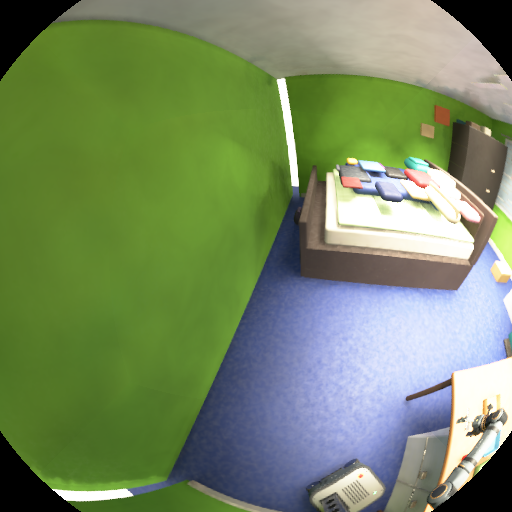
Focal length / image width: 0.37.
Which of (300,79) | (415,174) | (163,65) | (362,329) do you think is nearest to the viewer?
(163,65)

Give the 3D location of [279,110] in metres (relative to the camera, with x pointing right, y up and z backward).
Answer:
(0.427, 2.645, -2.662)

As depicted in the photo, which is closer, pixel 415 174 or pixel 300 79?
pixel 415 174

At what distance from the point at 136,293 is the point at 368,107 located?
13.323 feet

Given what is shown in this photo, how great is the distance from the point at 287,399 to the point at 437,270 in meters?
2.050

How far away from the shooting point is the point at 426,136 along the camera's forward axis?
1882 millimetres

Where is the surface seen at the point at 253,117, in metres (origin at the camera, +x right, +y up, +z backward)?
(-0.029, 1.580, -1.726)

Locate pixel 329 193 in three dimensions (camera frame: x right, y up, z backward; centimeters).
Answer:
(97.7, 83.1, -225.9)

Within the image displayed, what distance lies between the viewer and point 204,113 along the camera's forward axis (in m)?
1.002

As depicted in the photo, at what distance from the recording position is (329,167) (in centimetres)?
325.1

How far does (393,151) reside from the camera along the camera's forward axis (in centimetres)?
248.7

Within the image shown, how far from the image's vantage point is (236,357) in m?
1.609

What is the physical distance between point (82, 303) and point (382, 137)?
4302 millimetres

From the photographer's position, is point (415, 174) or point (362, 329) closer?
point (362, 329)

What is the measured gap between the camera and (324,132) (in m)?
2.806

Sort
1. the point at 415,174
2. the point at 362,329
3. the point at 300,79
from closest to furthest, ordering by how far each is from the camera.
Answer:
the point at 362,329 < the point at 415,174 < the point at 300,79

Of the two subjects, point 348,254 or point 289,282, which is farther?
point 289,282

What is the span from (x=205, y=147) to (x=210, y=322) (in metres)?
1.299

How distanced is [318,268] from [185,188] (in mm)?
1575

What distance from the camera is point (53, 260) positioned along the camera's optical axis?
0.368m

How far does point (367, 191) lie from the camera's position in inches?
73.43

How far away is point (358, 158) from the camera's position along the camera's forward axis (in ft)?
9.498

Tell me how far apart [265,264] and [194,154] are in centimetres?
175.5
